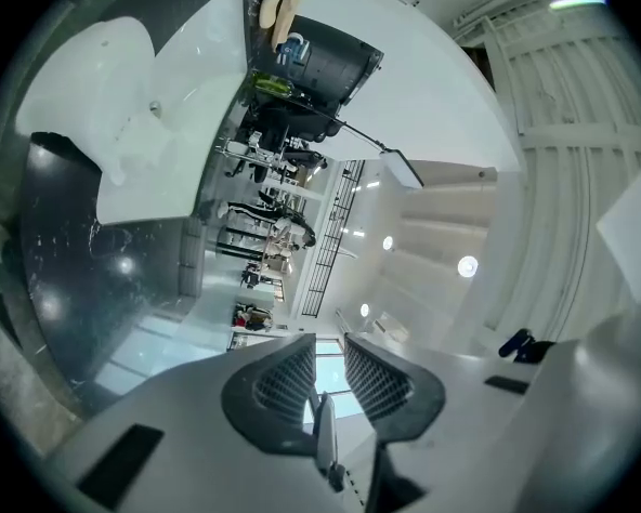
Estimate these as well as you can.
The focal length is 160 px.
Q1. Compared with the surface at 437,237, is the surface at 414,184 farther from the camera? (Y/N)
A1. N

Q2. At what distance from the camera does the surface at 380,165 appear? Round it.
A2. 5.7 meters

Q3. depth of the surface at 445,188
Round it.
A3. 4.5 meters

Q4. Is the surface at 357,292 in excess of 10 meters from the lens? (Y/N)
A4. N

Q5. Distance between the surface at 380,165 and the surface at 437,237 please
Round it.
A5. 3.5 meters

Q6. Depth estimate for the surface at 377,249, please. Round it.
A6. 6.6 meters

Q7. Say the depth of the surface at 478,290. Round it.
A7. 1.1 meters

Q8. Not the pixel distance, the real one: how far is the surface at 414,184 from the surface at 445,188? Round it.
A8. 5.0 meters

